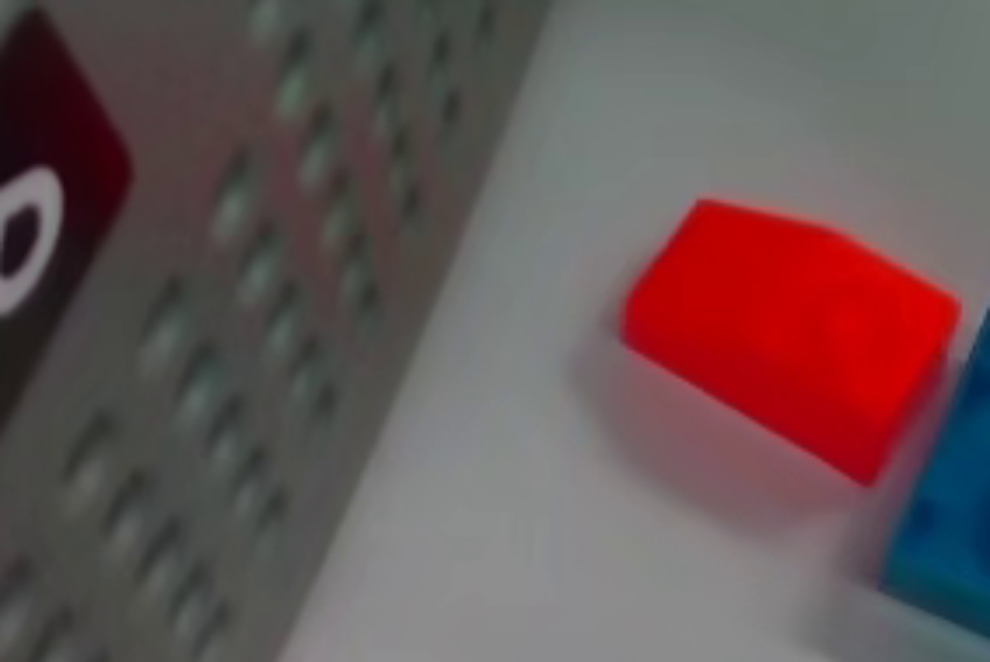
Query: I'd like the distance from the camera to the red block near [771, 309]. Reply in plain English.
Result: The distance from the camera to the red block near [771, 309] is 215 mm.
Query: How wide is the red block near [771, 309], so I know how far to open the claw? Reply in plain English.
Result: Edge to edge, the red block near [771, 309] spans 21 mm.
